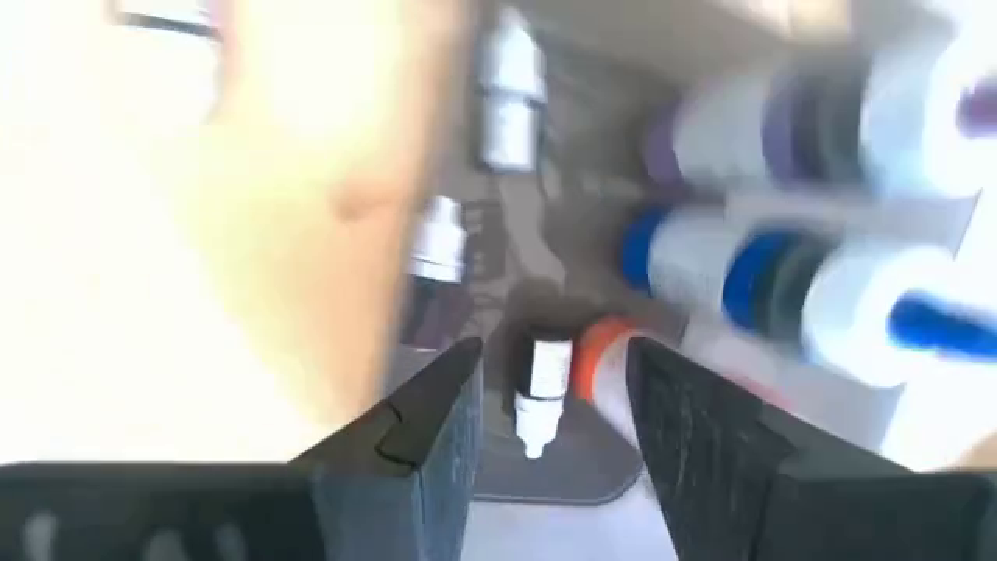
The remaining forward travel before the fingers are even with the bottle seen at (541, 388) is 6.1 cm.
